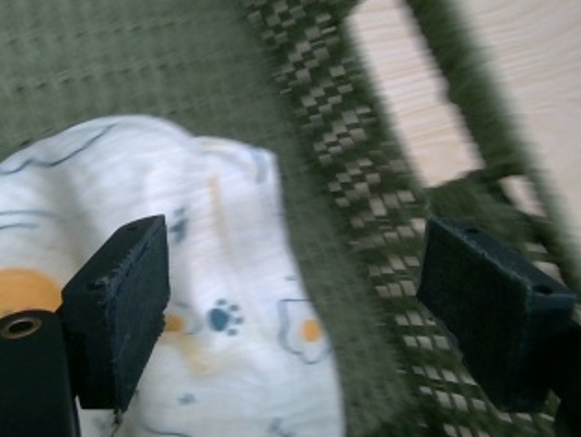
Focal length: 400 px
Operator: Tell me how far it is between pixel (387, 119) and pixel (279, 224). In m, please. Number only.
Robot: 0.067
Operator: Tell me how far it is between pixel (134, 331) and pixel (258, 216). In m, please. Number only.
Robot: 0.108
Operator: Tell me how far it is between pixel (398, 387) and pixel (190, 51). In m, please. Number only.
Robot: 0.217
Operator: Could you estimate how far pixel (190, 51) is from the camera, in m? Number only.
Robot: 0.221
